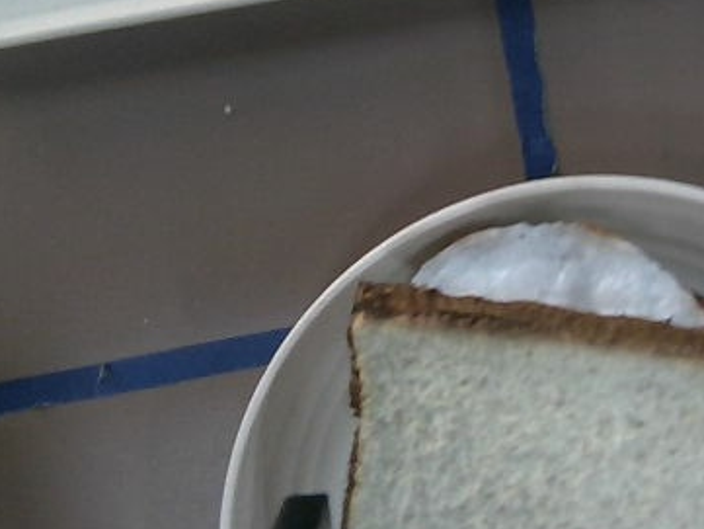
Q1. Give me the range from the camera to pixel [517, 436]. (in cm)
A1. That's 21.4 centimeters.

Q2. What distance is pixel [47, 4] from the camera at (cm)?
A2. Pixel [47, 4] sits about 27.2 centimeters away.

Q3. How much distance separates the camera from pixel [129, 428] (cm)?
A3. Close to 28.4 centimeters.

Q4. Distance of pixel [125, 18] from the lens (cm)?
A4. 26.1 centimeters or so.

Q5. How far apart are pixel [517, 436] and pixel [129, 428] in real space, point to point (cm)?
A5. Best guess: 12.6 centimeters.

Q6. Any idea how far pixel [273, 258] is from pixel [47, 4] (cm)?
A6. It comes to 9.9 centimeters.

